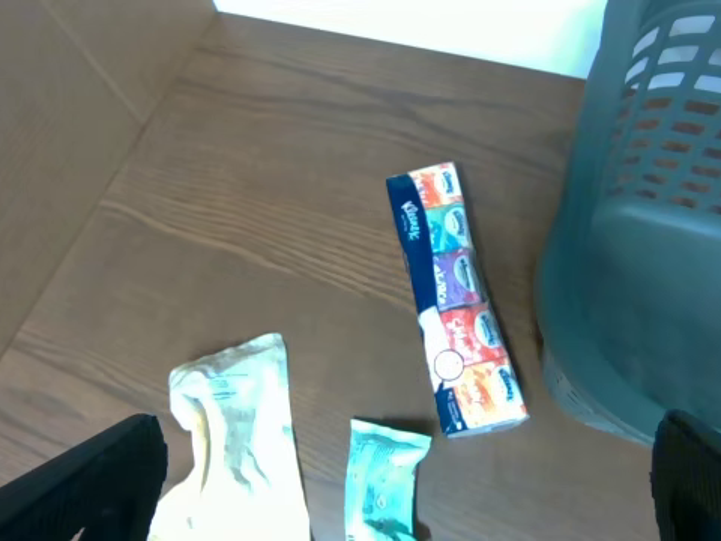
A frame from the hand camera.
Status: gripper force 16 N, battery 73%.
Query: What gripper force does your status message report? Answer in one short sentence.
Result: The reported gripper force is 16 N.
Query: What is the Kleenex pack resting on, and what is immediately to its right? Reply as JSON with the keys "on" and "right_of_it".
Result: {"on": "brown wood-grain surface", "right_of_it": "teal plastic basket"}
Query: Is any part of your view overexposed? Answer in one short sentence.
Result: Yes, the bright area along the top edge and parts of the packet at the lower left are washed out.
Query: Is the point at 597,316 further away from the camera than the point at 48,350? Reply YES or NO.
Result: NO
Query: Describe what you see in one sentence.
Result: A colourful Kleenex pack, two pale or teal packets and a teal plastic basket sit on a brown wood-grain surface, with black gripper fingers showing at the lower edges.
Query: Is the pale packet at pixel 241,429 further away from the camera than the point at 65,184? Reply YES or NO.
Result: NO
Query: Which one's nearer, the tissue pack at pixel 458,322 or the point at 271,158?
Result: The tissue pack at pixel 458,322
